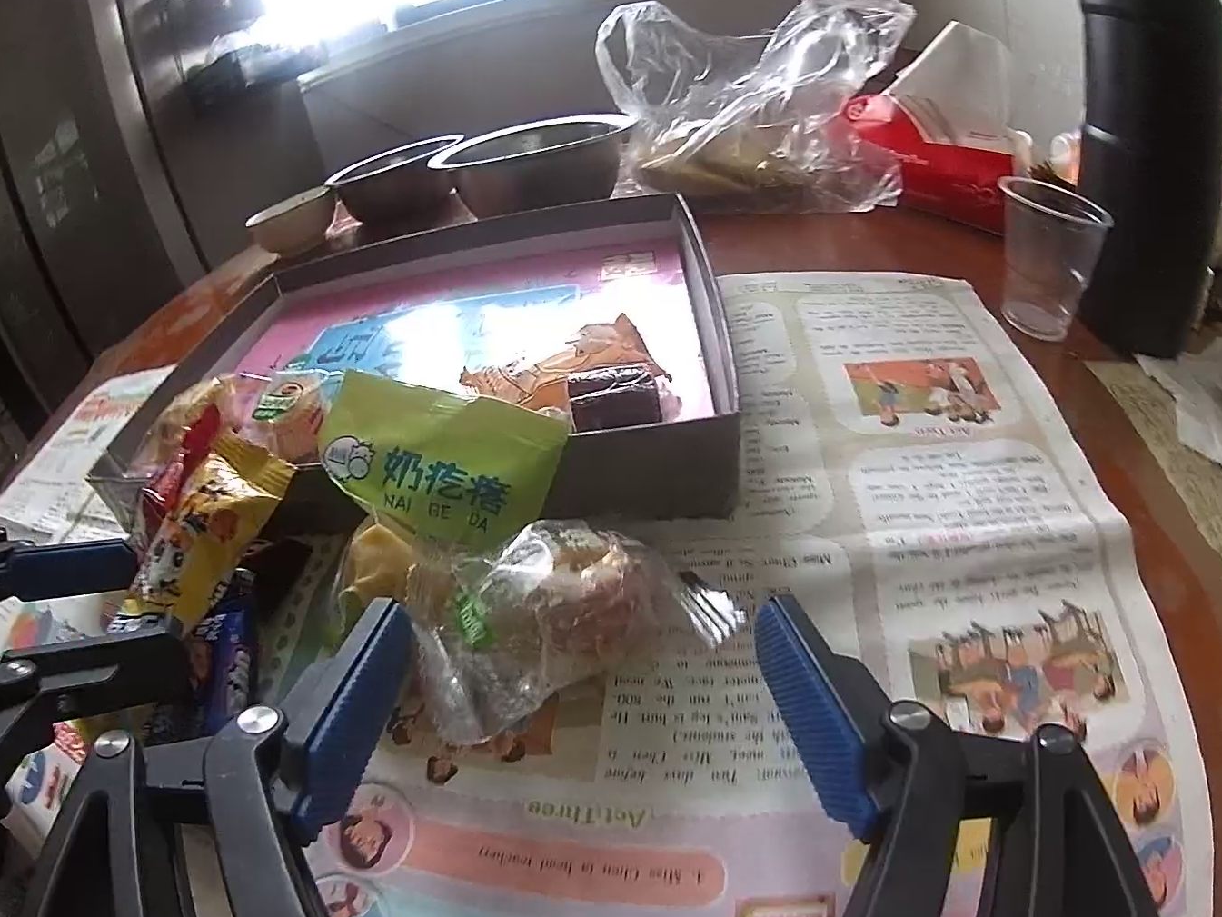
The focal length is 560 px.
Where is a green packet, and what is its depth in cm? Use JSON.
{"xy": [445, 475], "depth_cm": 15.2}
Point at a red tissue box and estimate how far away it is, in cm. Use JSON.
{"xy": [922, 157], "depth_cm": 32.5}
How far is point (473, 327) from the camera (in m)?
0.282
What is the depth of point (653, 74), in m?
0.359
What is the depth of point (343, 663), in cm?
8.7
